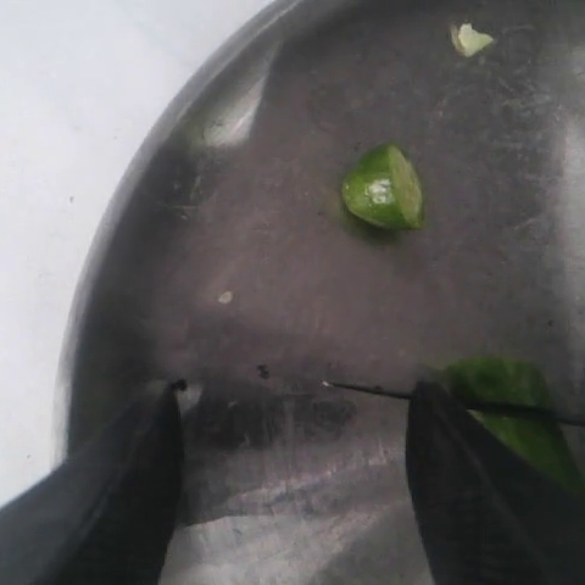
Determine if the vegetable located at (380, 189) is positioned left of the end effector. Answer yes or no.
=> No
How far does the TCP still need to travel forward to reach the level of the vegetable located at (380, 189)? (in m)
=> The vegetable located at (380, 189): 0.045 m.
